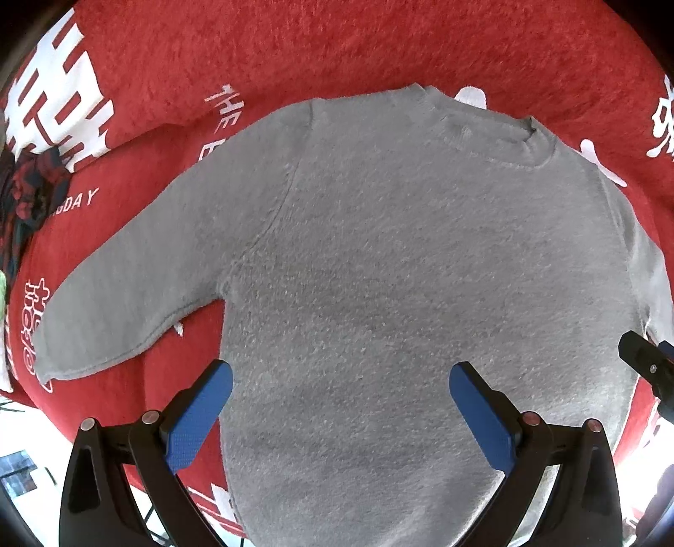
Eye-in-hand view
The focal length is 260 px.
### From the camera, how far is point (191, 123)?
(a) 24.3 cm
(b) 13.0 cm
a

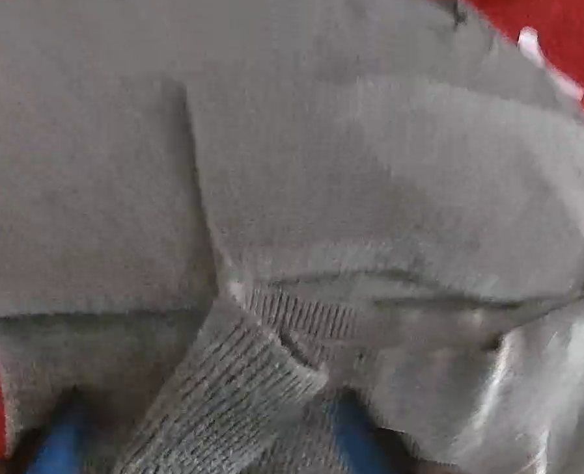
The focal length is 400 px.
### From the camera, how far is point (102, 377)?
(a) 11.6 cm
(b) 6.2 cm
a

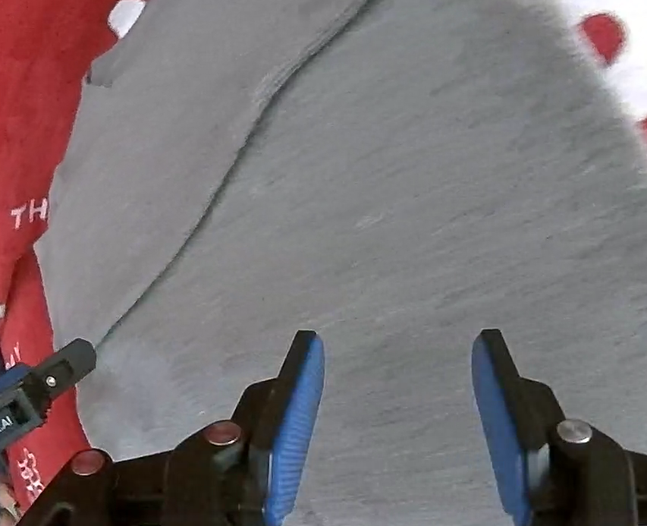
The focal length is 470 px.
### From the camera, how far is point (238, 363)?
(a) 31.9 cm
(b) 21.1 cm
b

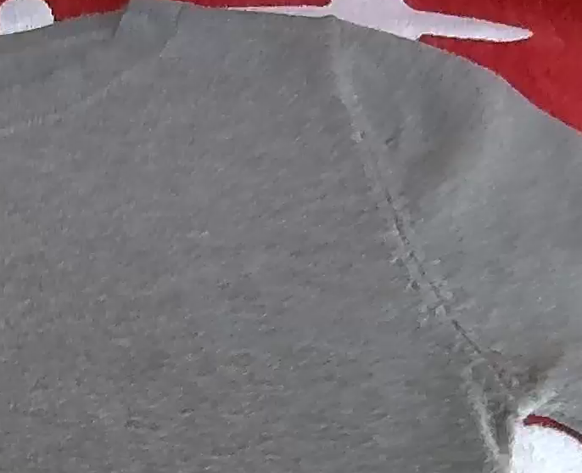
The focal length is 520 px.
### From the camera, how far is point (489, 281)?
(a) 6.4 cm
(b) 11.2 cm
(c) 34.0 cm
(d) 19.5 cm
d

